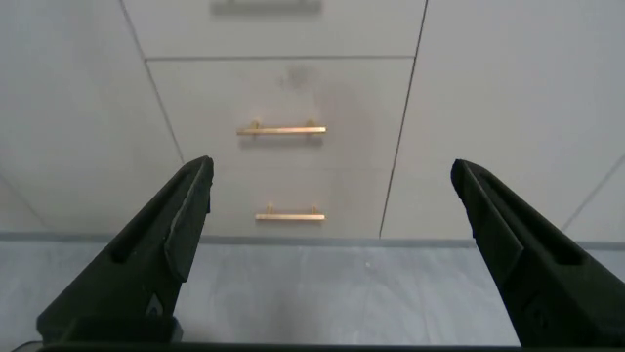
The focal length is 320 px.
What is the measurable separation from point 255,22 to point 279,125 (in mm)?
171

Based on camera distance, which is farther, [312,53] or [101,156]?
[101,156]

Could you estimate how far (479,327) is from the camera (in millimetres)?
733

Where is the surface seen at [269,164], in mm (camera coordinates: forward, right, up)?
(608, -80, 20)

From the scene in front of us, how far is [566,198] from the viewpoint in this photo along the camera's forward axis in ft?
2.193

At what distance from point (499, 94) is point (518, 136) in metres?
0.107

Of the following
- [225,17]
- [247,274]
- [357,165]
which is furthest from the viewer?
[247,274]

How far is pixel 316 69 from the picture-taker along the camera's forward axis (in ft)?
1.542

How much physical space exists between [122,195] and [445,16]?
0.701 metres

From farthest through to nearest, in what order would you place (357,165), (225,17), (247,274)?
(247,274)
(357,165)
(225,17)

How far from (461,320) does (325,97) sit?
2.025ft

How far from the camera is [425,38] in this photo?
43.2 cm

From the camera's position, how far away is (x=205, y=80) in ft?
1.601

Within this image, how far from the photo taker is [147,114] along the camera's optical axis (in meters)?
0.540

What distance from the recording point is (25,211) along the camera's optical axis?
0.767 metres

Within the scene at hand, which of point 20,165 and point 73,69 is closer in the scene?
point 73,69

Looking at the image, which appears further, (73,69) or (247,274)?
(247,274)

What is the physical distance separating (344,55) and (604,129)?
0.469 meters

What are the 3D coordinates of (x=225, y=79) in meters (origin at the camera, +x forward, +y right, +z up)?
(0.487, -0.131, 0.146)

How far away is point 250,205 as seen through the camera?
69.8cm

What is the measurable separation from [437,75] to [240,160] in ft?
1.206

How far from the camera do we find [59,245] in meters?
0.943

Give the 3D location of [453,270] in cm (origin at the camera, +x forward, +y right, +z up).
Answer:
(83.5, 37.5, -25.0)
